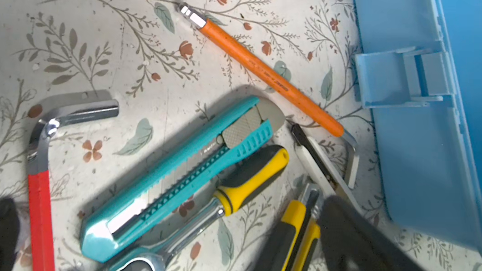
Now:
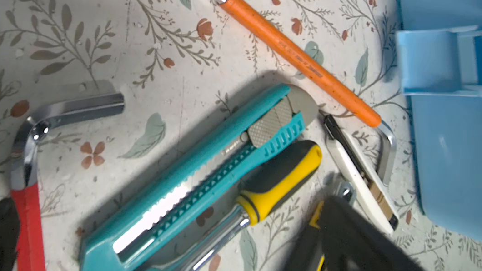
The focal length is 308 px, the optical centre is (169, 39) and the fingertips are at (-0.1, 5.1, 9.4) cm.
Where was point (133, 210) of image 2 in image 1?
[124, 197]
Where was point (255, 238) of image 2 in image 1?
[231, 230]
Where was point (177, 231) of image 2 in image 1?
[162, 217]
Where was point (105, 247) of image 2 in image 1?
[101, 227]
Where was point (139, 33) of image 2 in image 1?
[131, 52]
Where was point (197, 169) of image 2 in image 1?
[178, 165]
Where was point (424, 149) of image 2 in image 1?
[386, 157]
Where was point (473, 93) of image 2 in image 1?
[418, 104]
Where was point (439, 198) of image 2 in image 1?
[400, 201]
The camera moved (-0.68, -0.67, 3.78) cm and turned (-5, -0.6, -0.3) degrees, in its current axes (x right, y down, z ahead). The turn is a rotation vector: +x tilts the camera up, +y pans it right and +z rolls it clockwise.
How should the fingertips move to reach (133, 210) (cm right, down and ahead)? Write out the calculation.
Same point in image 1: (124, 197)
Lens distortion: small
Without the rotation = (124, 197) rotated by (5, 0.6, 0.3) degrees = (128, 164)
Shift in y = 164 − 210 = -46 px
Pixels from centre = 164 − 39 = 125 px
Depth = (focal length × move down − pixels from centre × move ahead) ÷ shift = (308 × (-0.67) − 125 × 3.78) ÷ (-46) = (-206.36 − 472.5) ÷ (-46) = -678.86 ÷ (-46) = 14.8 cm
Right of the camera ≈ -1.7 cm
Down from the camera ≈ 7.8 cm
Offset = (right, down, depth) − fingertips = (-1.7, 7.8, 14.8) − (-0.1, 5.1, 9.4) = (-1.6, 2.7, 5.4) cm
Between the fingers? no
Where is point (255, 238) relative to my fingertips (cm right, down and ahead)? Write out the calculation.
Same point in image 1: (231, 230)
Lens distortion: small
Without the rotation = (231, 230) rotated by (5, 0.6, 0.3) degrees = (230, 195)
Shift in y = 195 − 238 = -43 px
Pixels from centre = 195 − 39 = 156 px
Depth = (focal length × move down − pixels from centre × move ahead) ÷ shift = (308 × (-0.67) − 156 × 3.78) ÷ (-43) = (-206.36 − 589.68) ÷ (-43) = -796.04 ÷ (-43) = 18.5 cm
Right of the camera ≈ 5.2 cm
Down from the camera ≈ 11.2 cm
Offset = (right, down, depth) − fingertips = (5.2, 11.2, 18.5) − (-0.1, 5.1, 9.4) = (5.3, 6.1, 9.1) cm
Between the fingers? no
